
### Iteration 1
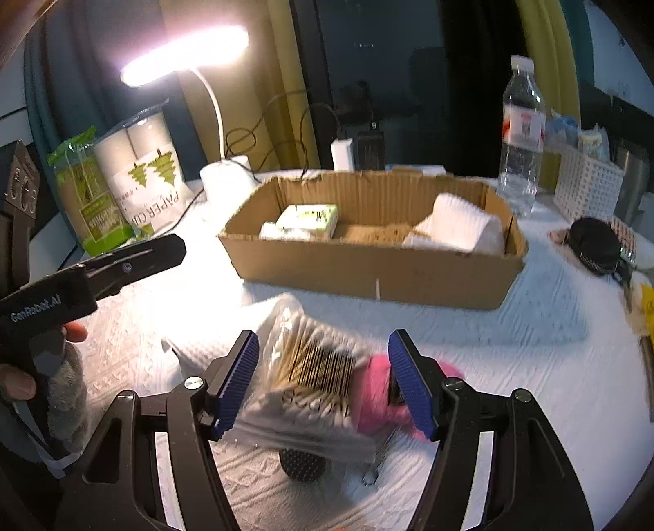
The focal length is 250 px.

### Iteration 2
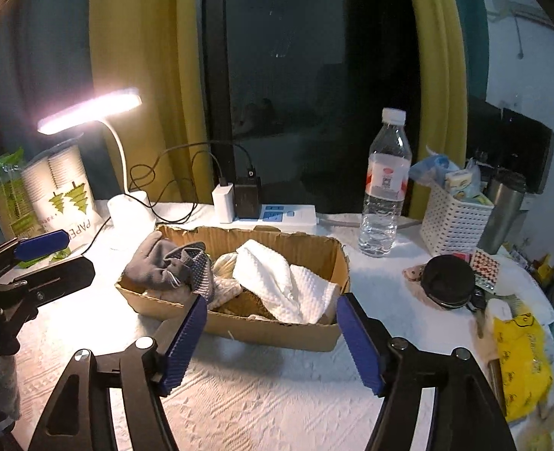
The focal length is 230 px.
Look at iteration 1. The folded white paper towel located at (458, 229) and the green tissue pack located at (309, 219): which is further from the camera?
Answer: The green tissue pack.
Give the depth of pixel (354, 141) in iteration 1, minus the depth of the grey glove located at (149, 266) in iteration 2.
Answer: 10.7 centimeters.
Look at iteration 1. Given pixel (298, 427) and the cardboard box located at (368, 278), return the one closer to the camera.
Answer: Pixel (298, 427).
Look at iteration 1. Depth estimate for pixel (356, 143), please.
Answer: Approx. 33.6 centimeters.
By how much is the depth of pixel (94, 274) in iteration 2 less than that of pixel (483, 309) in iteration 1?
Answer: 7.9 centimeters.
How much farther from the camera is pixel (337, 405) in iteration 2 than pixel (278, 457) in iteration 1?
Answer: 4.4 centimeters.
